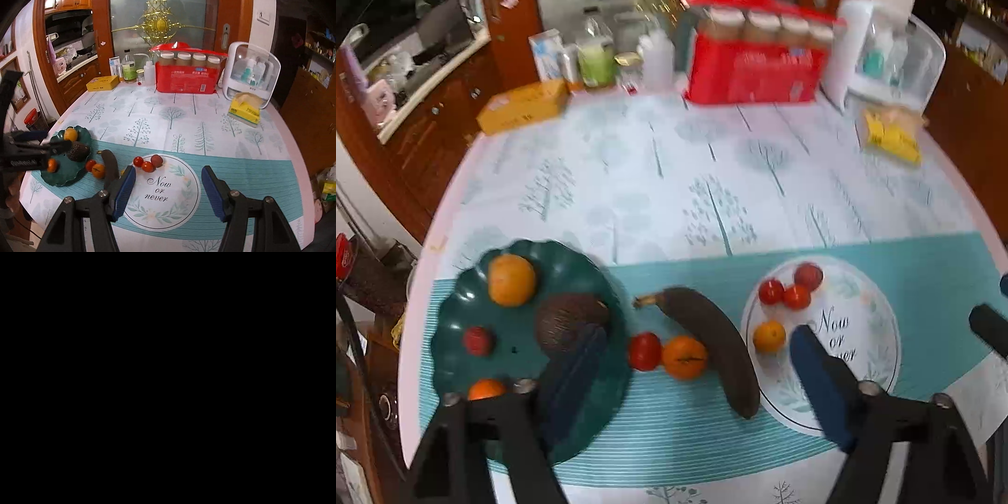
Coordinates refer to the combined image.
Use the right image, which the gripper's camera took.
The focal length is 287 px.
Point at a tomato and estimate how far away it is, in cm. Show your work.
Position in the image: (645, 351)
Edges: (628, 351), (662, 351)
Apparent size = 662 − 628 = 34 px
Real size ≈ 2.9 cm
Depth = focal length × real size ÷ apparent size = 287 × 2.9 ÷ 34 = 24.5 cm
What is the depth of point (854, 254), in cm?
32.9
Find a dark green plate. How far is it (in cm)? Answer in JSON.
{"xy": [459, 311], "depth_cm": 24.0}
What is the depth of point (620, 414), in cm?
22.4
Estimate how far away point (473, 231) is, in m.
0.317
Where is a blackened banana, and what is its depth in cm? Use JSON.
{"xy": [713, 344], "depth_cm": 23.7}
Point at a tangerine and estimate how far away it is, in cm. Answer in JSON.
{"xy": [486, 389], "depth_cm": 18.7}
